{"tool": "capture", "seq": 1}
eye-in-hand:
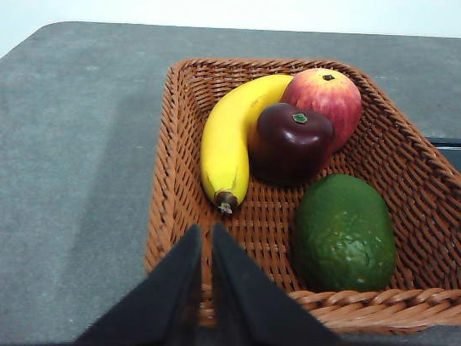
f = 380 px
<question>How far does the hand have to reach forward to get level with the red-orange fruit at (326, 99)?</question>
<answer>20 cm</answer>
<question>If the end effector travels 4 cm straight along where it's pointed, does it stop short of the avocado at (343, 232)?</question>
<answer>Yes</answer>
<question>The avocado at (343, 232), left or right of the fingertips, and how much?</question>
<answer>7 cm right</answer>
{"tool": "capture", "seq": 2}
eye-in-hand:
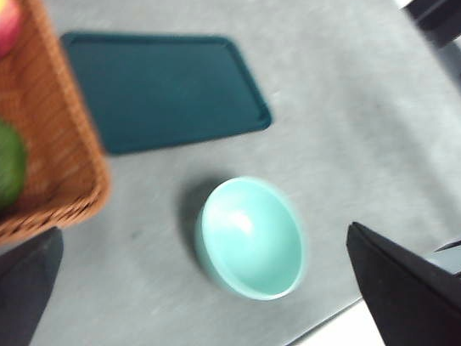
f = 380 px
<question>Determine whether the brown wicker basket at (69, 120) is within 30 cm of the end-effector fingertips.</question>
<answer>Yes</answer>
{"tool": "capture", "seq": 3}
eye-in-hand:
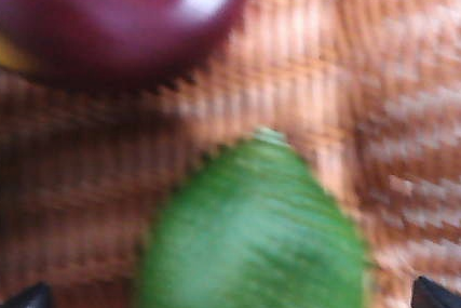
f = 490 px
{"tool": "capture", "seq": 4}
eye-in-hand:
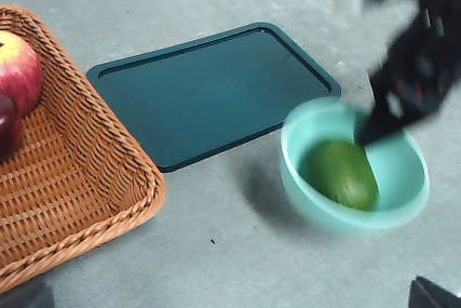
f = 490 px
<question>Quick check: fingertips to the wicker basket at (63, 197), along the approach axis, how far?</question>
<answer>28 cm</answer>
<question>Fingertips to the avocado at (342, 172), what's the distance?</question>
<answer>30 cm</answer>
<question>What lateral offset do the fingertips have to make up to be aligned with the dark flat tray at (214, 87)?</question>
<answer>2 cm left</answer>
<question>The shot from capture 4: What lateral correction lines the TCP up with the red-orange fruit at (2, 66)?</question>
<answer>20 cm left</answer>
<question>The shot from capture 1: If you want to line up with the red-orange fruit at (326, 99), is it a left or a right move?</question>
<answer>Right</answer>
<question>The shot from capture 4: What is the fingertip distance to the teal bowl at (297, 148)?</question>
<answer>31 cm</answer>
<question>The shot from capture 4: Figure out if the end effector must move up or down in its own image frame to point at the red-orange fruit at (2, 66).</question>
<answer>Up</answer>
